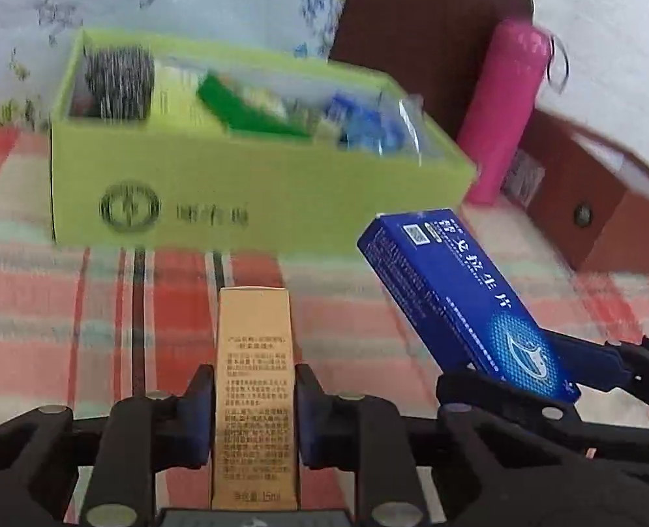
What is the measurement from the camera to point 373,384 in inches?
11.01

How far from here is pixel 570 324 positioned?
1.322 ft

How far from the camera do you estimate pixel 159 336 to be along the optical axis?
0.247 metres

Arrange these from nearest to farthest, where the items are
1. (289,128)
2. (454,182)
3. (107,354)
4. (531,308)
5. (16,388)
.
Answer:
(16,388) < (107,354) < (289,128) < (454,182) < (531,308)

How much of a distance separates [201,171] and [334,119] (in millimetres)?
178

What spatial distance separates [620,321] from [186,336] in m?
0.439

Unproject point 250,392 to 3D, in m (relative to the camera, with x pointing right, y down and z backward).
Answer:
(-0.020, 0.037, -0.132)

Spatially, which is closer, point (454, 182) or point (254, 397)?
point (254, 397)

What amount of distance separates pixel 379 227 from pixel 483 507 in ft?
0.484

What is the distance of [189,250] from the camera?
0.304 meters

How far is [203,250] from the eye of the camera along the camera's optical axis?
308 millimetres

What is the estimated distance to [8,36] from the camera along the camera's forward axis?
305mm

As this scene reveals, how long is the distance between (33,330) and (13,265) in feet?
0.167

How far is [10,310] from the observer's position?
0.219 metres

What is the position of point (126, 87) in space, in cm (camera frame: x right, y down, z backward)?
(-12.0, -11.0, -26.8)

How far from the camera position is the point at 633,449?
0.115 metres

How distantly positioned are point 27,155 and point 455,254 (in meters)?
0.318

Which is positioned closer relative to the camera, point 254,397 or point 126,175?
point 254,397

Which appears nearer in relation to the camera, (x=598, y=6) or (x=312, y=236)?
(x=312, y=236)

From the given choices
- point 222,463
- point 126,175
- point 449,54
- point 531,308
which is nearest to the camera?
point 222,463

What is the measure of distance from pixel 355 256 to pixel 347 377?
0.109 m

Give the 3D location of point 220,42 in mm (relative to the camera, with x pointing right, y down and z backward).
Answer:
(-82, -186, -369)

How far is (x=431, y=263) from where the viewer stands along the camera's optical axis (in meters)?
0.196
